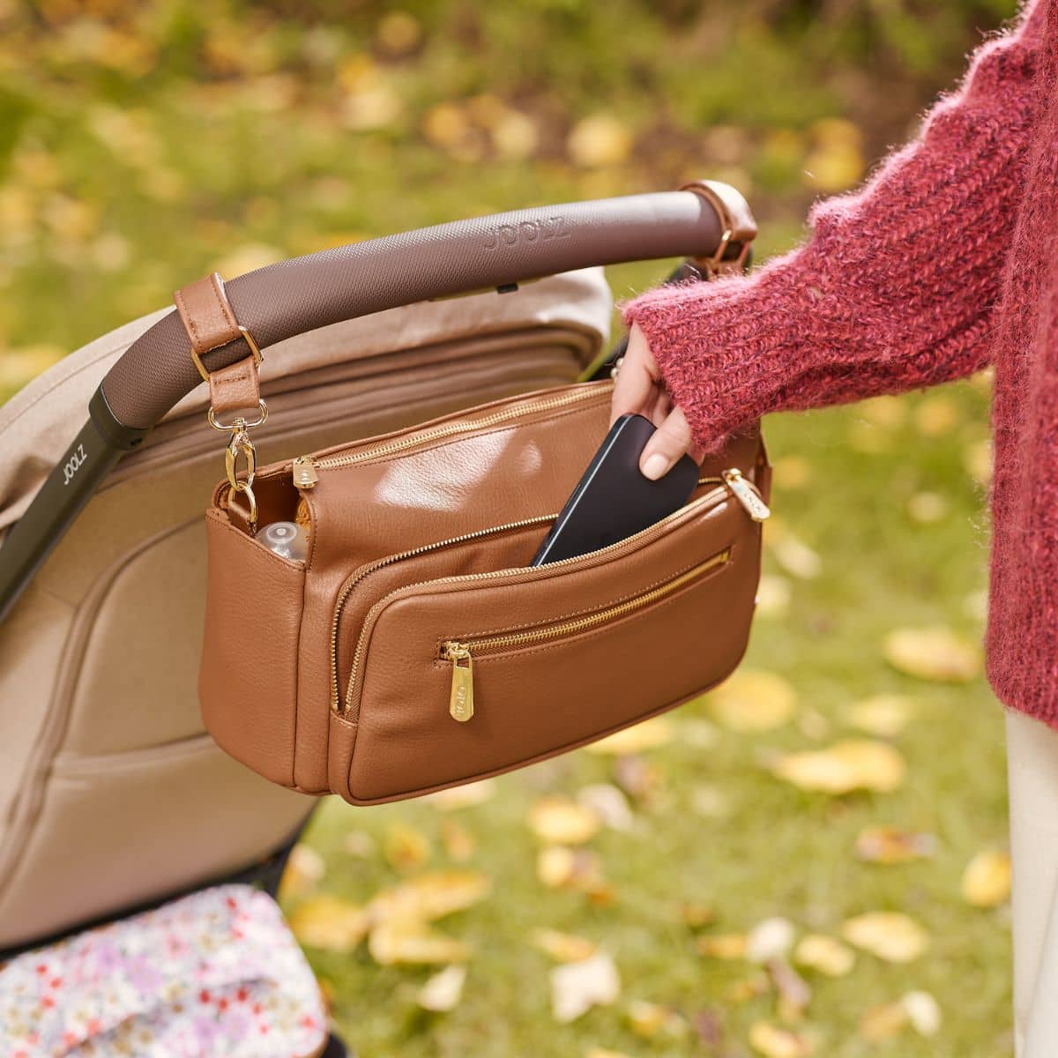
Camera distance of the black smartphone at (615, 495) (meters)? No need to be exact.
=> approx. 1.16 meters
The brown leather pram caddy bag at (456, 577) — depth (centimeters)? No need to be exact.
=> approx. 111 centimeters
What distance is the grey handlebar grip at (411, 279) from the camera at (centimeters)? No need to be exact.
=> approx. 109 centimeters
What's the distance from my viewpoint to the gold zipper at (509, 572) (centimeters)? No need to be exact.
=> approx. 112 centimeters
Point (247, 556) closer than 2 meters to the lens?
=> yep
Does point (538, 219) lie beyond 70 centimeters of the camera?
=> yep
